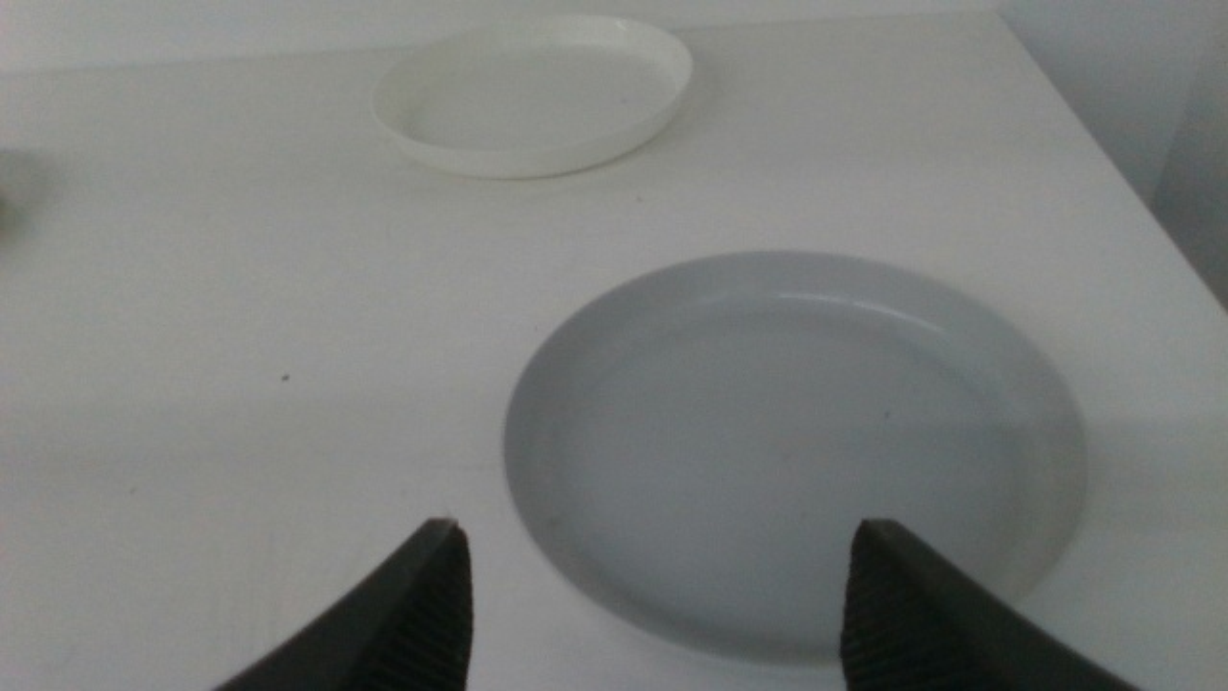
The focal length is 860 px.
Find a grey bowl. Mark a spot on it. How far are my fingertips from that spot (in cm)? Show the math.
Where the fingertips would meet: pixel (654, 584), depth ≈ 11.9 cm
Grey bowl: pixel (797, 452), depth ≈ 28.9 cm
Ahead = object depth - fingertip depth = 28.9 - 11.9 = 17.0 cm
Right of the fingertips ≈ 5.8 cm
Down from the fingertips ≈ 0.2 cm
Straight-line distance = √(ahead² + right² + down²) = √(17.0² + 5.8² + 0.2²) = 18.0 cm
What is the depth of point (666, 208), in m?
0.418
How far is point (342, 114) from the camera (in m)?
0.537
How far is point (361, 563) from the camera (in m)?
0.274
